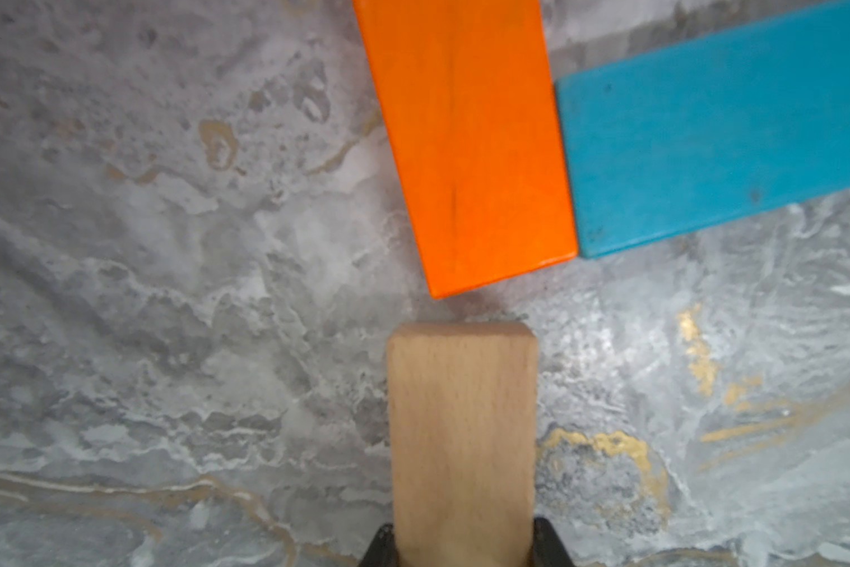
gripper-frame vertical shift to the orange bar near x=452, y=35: up 9.9 cm
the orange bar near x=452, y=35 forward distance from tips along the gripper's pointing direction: 0.8 cm
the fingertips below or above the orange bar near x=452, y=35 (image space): below
